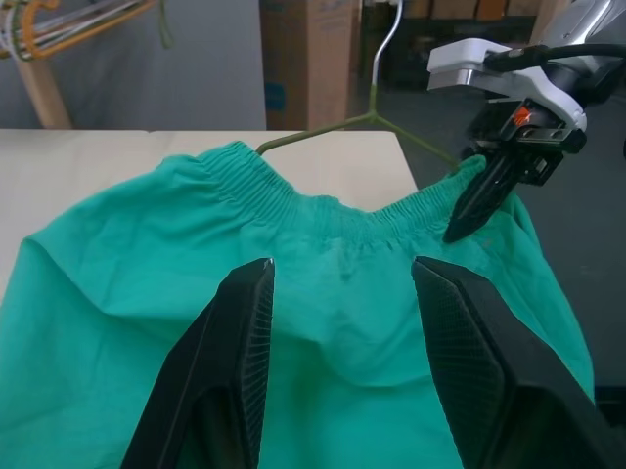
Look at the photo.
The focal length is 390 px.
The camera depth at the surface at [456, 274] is 82 millimetres.
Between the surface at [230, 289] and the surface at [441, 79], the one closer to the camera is the surface at [230, 289].
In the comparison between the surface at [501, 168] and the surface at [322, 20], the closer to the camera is the surface at [501, 168].
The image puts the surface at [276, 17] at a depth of 854 millimetres.
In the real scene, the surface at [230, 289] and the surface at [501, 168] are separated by 234 millimetres, point to point.
